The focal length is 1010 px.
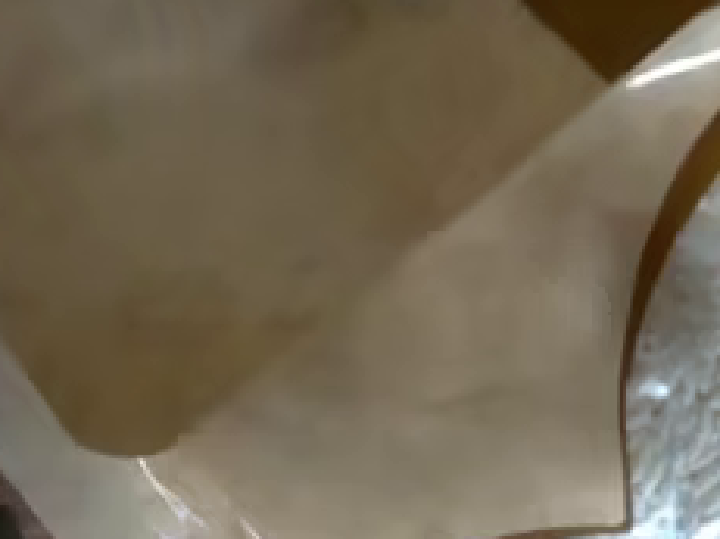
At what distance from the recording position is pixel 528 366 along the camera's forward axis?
11.1cm

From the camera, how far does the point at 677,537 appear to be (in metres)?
0.117

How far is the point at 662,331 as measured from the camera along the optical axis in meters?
0.112

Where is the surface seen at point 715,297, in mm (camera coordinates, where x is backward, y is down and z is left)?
(-112, 3, -41)

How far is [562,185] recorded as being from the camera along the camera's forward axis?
10.8 centimetres

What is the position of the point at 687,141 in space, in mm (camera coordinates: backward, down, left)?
(-107, -14, -36)

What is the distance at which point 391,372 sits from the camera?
11.1 centimetres

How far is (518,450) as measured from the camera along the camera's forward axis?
0.371 feet

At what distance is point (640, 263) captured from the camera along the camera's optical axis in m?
0.110

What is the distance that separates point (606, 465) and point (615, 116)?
0.040 meters

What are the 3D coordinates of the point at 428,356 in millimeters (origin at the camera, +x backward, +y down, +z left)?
(-110, 9, -8)

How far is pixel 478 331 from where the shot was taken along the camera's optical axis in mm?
110

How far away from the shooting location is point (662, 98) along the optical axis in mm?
104
